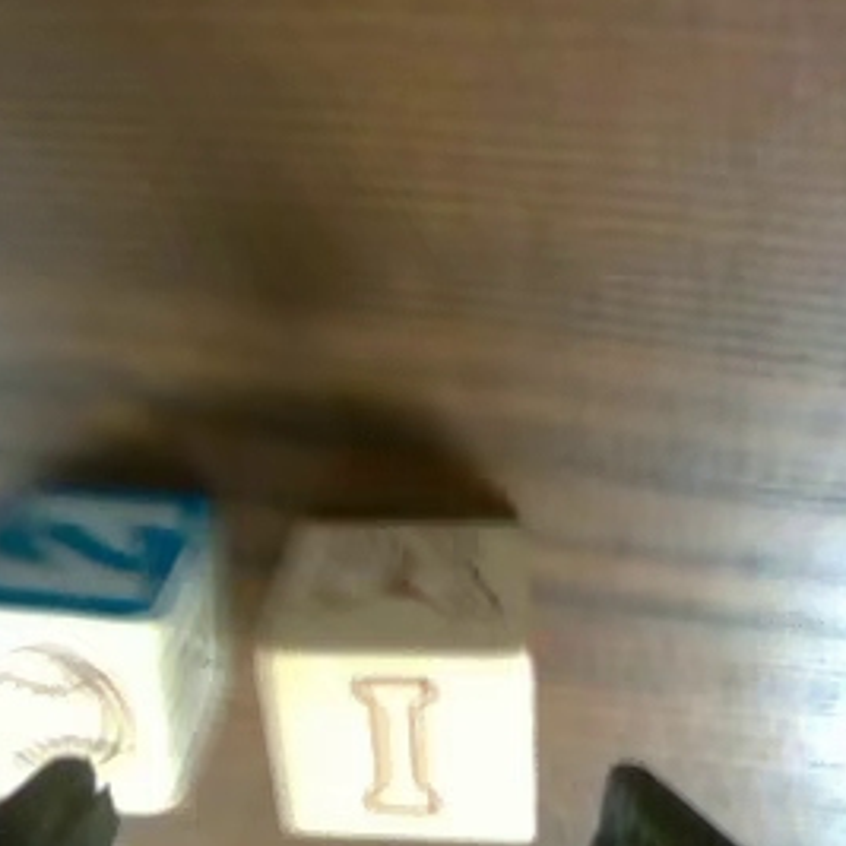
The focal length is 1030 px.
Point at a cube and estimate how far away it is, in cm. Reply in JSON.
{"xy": [391, 657], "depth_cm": 11.8}
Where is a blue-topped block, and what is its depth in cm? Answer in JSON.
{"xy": [80, 549], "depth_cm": 13.3}
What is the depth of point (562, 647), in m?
0.149
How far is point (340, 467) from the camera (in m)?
0.142
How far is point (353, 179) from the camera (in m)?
0.126
